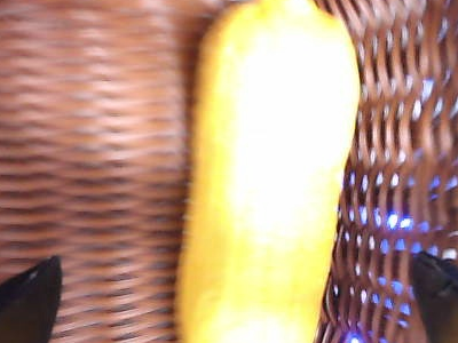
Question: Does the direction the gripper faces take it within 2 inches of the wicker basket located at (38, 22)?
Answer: no

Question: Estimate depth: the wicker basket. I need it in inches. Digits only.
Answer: 7.6

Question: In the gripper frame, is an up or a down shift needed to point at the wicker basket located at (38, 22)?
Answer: up

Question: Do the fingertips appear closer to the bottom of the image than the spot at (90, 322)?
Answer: no

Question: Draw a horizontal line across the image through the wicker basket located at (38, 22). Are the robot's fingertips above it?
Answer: no

